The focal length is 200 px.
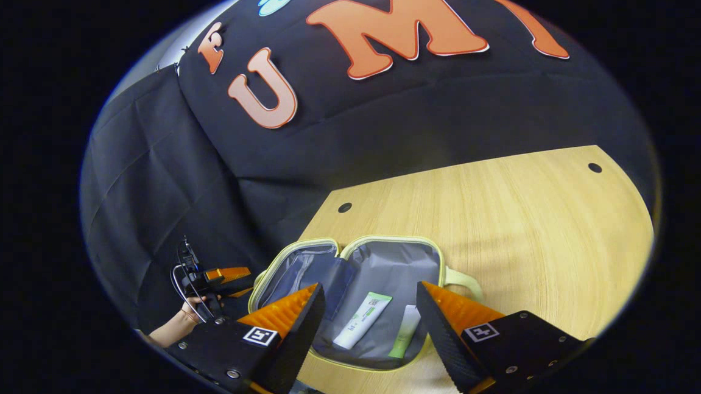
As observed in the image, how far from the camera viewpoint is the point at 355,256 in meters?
0.37

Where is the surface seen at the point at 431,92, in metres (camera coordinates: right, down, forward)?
(0.189, -0.289, 0.380)

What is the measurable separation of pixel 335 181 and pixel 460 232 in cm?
51.4

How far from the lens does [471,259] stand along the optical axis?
290 mm

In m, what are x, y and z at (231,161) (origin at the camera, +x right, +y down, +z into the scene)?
(-0.586, -0.203, 0.814)

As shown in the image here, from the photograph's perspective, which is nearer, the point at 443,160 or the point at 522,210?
the point at 522,210

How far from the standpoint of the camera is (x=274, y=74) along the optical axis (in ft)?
1.48

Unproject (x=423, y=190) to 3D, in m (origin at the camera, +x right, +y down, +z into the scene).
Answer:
(0.205, -0.021, 0.522)

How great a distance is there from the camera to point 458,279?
0.862ft

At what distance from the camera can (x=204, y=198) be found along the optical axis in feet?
2.43

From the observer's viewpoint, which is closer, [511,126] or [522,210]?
[522,210]

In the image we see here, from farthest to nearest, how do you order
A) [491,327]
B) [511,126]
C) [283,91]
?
[283,91], [511,126], [491,327]

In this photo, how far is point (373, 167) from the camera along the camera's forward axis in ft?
2.10

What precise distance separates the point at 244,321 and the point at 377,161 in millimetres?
593

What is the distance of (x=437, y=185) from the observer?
0.51m

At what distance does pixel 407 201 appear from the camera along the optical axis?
0.53m

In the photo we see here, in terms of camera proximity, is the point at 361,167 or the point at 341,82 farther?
the point at 361,167

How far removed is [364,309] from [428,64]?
58.4 centimetres

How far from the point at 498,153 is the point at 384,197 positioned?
383 millimetres

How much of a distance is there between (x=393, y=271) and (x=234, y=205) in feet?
2.73

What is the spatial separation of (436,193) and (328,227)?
354 millimetres

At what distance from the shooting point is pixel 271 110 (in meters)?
0.57

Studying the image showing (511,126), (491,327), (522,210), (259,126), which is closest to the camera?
(491,327)
